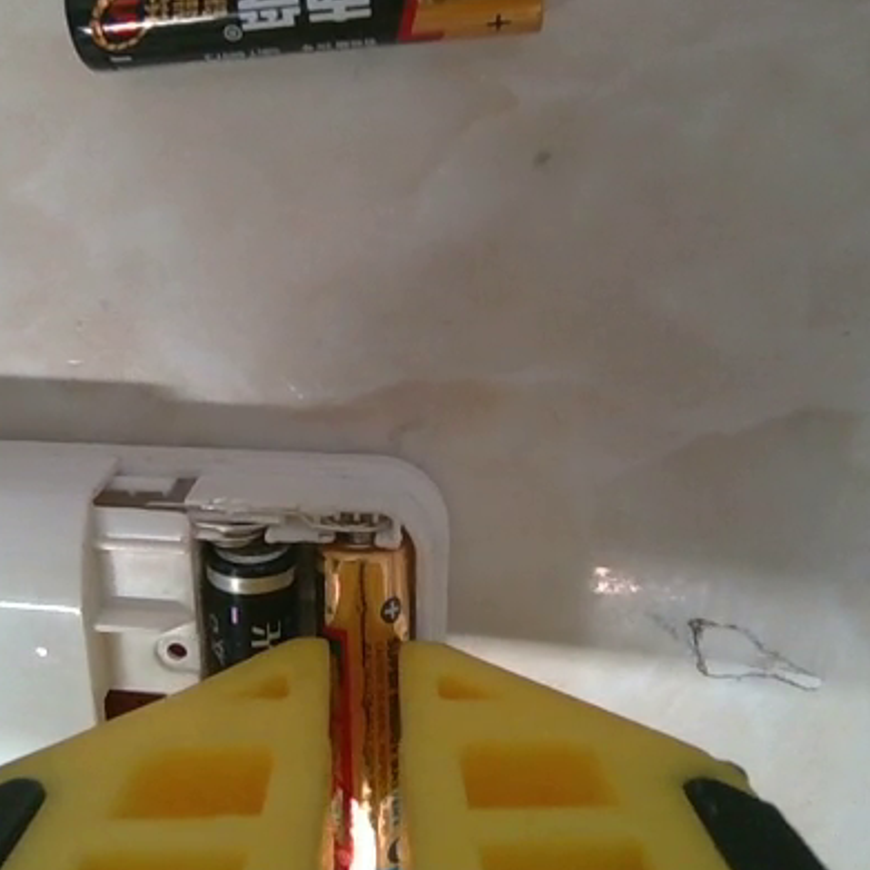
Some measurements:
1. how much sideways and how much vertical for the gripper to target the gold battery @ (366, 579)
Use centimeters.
Right 0.0 cm, up 1.3 cm
